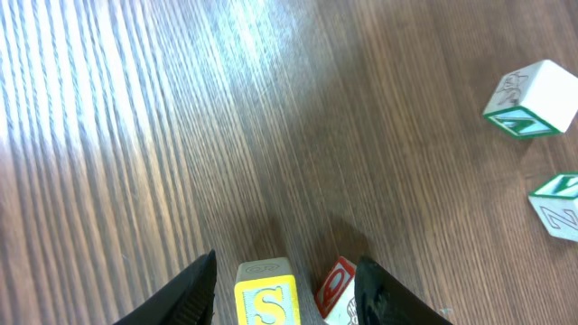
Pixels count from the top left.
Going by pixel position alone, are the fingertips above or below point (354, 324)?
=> Above.
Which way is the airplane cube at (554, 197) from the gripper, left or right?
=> Right.
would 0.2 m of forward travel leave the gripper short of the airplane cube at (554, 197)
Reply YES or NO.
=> NO.
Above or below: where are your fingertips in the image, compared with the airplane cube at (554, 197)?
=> Below.
